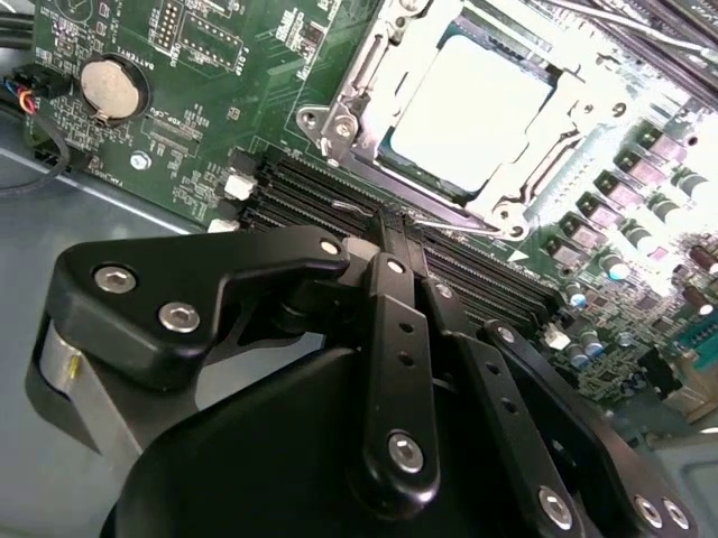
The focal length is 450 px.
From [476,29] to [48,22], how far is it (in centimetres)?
14.2

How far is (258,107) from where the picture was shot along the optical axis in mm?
160

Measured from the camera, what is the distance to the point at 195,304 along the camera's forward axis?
7.6 centimetres

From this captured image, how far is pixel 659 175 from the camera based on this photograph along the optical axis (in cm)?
16.0

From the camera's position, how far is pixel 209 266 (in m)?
0.086

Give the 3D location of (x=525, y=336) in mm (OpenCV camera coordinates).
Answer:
(77, 32, 203)

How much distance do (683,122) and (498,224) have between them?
0.072 m

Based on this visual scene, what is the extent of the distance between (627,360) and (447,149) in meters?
0.149

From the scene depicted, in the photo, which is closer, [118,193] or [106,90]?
[106,90]

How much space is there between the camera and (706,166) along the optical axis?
0.164 metres

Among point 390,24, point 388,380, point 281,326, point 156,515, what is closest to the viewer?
point 156,515

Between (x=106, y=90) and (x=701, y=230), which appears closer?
(x=106, y=90)

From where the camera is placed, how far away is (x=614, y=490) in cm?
8.0

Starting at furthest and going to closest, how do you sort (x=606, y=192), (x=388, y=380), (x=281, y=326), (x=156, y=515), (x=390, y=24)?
1. (x=606, y=192)
2. (x=390, y=24)
3. (x=281, y=326)
4. (x=388, y=380)
5. (x=156, y=515)

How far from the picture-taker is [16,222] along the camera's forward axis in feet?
0.494

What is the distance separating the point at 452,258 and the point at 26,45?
182 mm

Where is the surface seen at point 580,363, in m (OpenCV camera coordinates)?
(0.107, 0.047, 0.212)

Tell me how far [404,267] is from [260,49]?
9.1 cm

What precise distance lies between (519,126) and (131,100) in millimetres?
136

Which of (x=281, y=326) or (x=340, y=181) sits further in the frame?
(x=340, y=181)

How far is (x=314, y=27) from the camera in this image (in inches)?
5.72

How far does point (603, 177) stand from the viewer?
168 millimetres

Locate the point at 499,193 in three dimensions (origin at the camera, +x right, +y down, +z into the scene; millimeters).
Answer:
(54, -28, 167)
